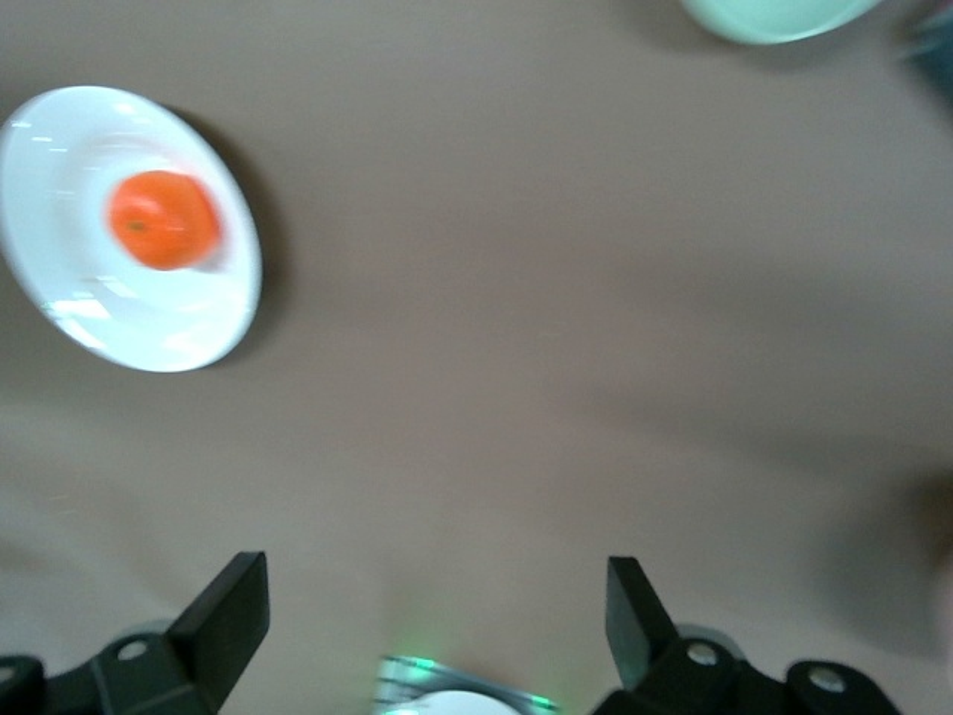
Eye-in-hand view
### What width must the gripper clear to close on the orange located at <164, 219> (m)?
roughly 0.070 m

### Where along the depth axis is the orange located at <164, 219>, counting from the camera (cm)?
Approximately 41.2 cm.

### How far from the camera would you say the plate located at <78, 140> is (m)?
Depth: 0.443 m.

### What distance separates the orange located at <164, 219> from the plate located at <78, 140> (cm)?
About 11.3 cm, straight-line.

